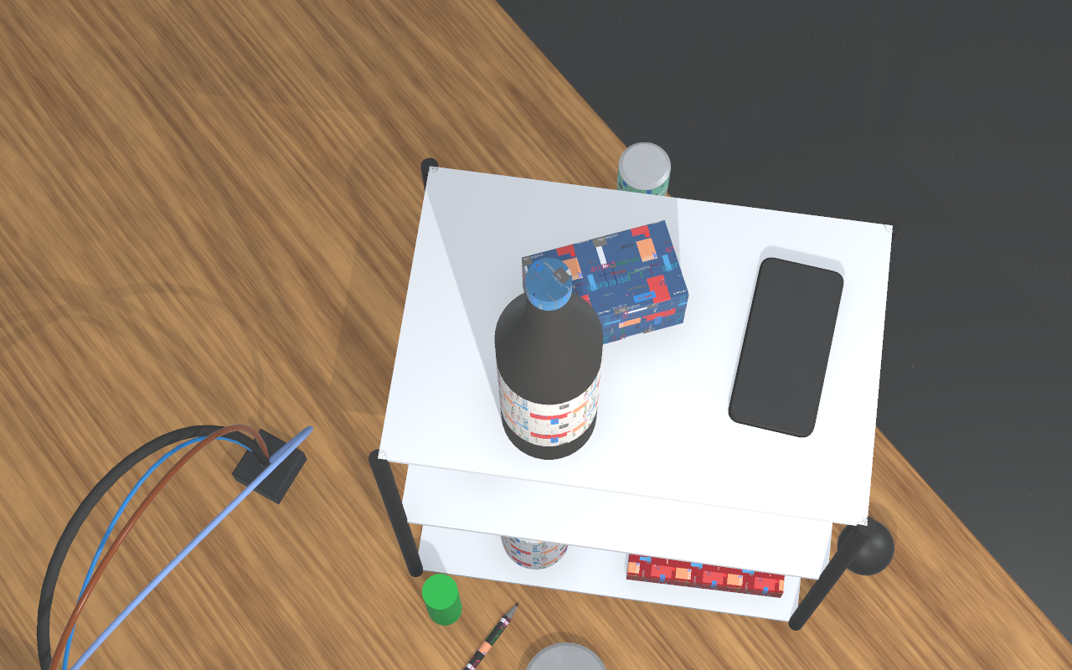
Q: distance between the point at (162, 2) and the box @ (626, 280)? 0.88 m
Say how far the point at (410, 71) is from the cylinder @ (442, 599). 0.62 m
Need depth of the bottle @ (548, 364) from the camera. 1.24 m
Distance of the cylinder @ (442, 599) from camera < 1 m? Nope
